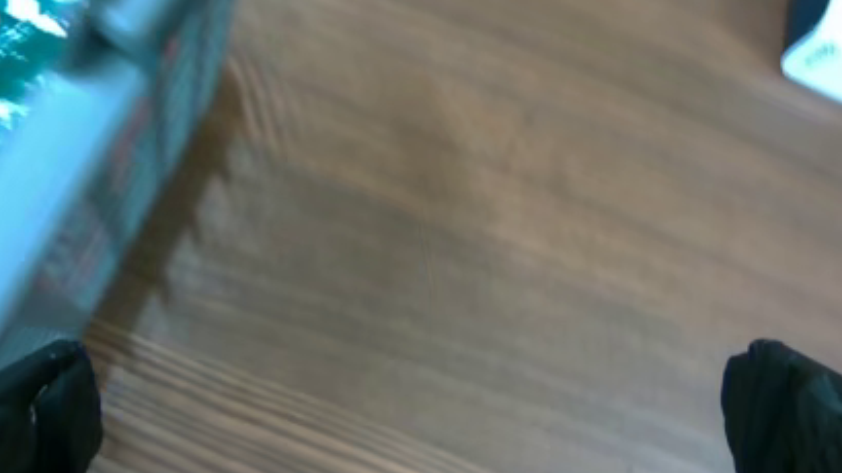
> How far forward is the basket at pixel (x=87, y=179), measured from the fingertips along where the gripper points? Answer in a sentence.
Only counting the approach direction, the basket at pixel (x=87, y=179) is forward of the fingertip plane by 2.9 cm.
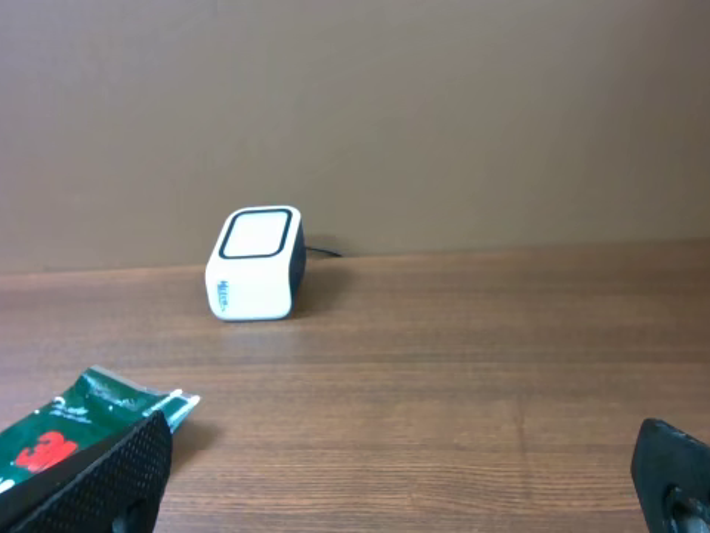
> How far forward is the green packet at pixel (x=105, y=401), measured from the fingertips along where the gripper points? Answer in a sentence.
Only counting the approach direction, the green packet at pixel (x=105, y=401) is forward of the fingertip plane by 22.2 cm.
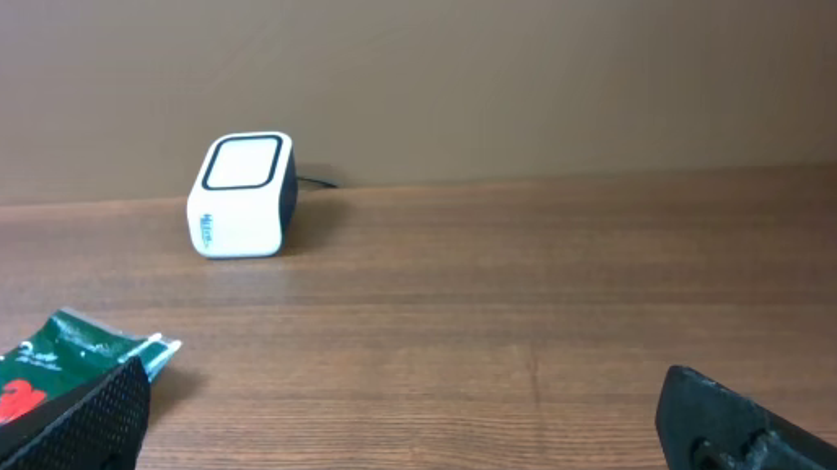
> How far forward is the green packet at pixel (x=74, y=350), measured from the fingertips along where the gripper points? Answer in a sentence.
Only counting the approach direction, the green packet at pixel (x=74, y=350) is forward of the fingertip plane by 21.9 cm.
